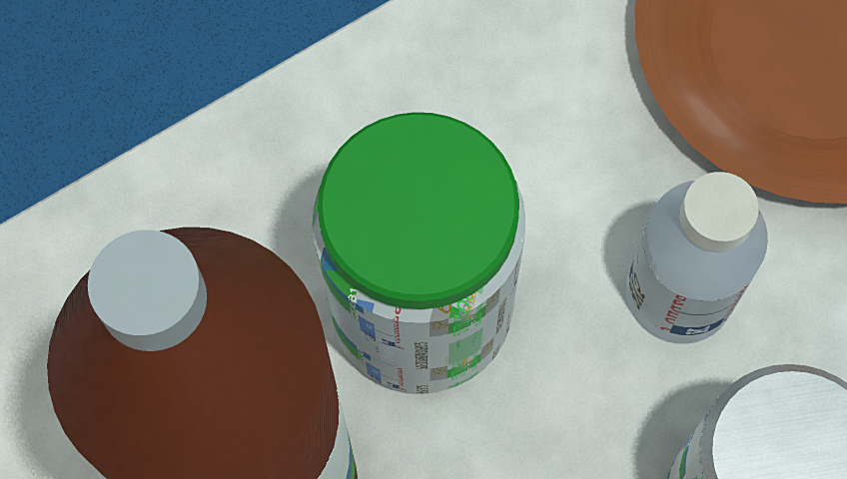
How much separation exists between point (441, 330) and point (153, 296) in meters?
0.22

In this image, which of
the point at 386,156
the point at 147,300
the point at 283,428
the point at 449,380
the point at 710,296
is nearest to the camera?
the point at 147,300

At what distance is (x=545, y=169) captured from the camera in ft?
2.54

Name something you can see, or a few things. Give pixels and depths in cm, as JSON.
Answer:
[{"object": "jar", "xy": [420, 249], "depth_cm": 61.1}]

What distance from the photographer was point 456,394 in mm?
737

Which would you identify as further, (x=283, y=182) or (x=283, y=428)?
(x=283, y=182)

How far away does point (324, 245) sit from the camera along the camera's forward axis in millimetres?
630

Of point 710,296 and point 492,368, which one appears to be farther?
point 492,368

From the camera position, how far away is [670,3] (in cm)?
78.7

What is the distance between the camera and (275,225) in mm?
765

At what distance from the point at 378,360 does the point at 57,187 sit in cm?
94.0

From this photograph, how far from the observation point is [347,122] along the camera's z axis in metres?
0.78

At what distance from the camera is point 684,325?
2.349 ft

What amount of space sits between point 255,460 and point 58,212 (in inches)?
12.51

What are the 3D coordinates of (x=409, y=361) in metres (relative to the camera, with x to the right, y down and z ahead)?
(-0.006, 0.052, 0.679)

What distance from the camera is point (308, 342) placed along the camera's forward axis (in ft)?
1.62

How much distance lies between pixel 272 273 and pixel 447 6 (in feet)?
1.11

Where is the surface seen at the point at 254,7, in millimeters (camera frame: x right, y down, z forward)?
(-173, -237, 1627)
